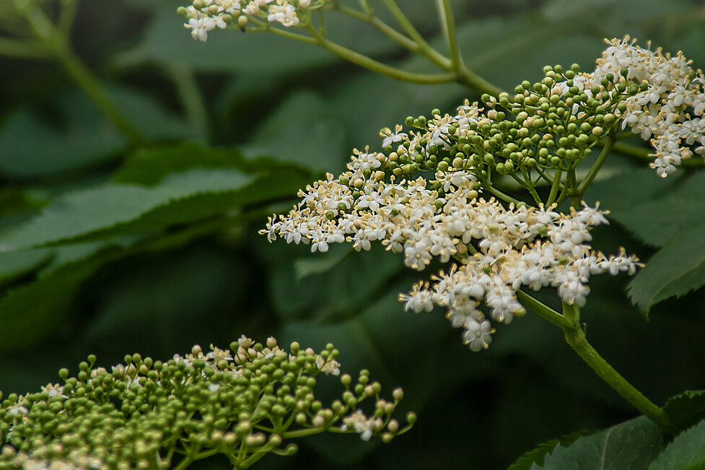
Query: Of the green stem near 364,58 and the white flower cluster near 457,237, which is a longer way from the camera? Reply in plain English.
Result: the green stem
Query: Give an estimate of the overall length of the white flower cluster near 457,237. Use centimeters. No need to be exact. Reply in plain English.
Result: Looks like 9 cm.
